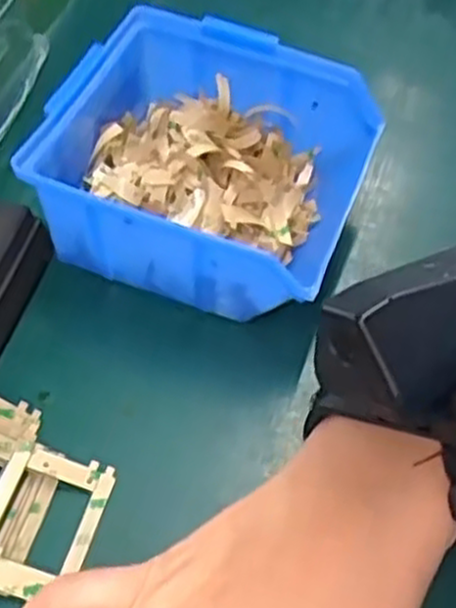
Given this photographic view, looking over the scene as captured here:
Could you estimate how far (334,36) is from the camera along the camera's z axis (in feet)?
1.751

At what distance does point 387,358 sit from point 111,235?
17.8 centimetres

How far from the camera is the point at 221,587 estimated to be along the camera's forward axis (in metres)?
0.221

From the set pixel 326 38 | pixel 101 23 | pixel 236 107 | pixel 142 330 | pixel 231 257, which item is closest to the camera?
pixel 231 257

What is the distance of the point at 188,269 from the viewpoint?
337 mm

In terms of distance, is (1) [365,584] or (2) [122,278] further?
(2) [122,278]

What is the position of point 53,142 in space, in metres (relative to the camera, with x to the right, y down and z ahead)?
(-0.073, -0.068, 0.339)

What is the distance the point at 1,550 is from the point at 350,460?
0.141 meters

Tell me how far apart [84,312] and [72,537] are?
0.105m

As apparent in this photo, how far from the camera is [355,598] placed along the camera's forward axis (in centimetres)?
21.1

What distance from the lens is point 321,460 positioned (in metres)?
0.229

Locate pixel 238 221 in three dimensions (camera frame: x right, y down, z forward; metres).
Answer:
(0.005, -0.037, 0.347)

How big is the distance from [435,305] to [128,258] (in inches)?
7.24

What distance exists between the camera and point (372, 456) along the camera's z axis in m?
0.222

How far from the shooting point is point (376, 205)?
406 millimetres

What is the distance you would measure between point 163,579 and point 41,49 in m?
0.286

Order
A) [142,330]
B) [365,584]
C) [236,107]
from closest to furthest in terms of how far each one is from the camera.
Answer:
[365,584] < [142,330] < [236,107]

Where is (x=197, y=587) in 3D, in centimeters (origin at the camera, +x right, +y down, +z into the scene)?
(-0.9, 8.2, 22.5)

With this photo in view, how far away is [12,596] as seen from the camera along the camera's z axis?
0.289 m

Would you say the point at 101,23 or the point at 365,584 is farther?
the point at 101,23

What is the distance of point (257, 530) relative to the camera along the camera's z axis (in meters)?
0.228

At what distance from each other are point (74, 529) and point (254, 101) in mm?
222

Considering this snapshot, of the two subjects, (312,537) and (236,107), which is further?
(236,107)
